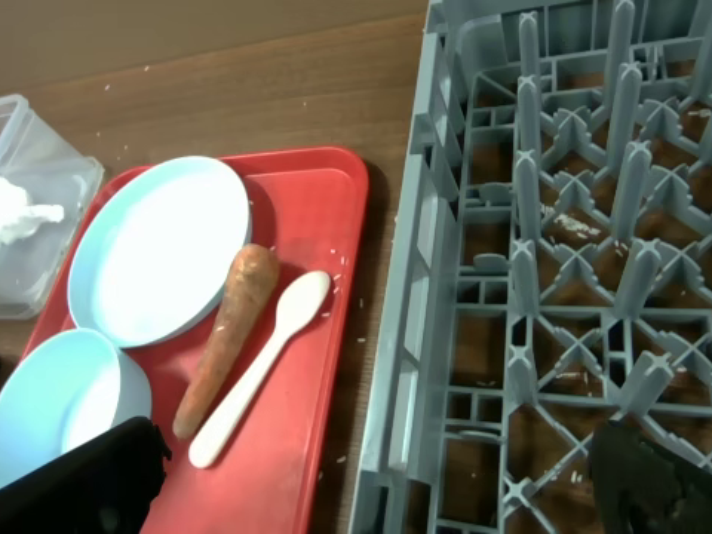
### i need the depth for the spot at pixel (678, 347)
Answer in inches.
9.4

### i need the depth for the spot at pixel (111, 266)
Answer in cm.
45.2

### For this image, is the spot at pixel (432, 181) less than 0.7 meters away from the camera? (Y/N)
Y

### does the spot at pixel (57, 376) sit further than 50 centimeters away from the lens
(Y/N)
N

